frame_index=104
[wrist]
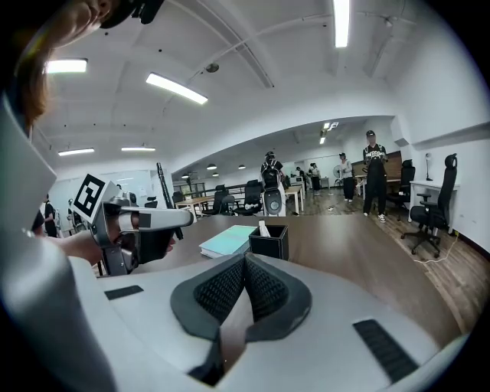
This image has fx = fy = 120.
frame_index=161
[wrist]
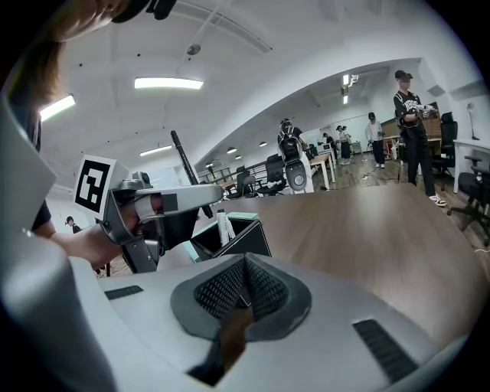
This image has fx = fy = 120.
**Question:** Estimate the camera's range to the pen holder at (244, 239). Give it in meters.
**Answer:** 0.14 meters

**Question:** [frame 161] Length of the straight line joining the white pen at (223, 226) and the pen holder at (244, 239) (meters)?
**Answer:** 0.06 meters

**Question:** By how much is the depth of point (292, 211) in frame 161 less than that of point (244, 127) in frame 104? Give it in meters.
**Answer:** 2.43 meters

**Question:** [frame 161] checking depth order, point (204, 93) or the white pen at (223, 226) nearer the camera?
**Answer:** the white pen at (223, 226)

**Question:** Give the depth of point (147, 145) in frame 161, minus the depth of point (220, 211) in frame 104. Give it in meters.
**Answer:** 1.22 meters

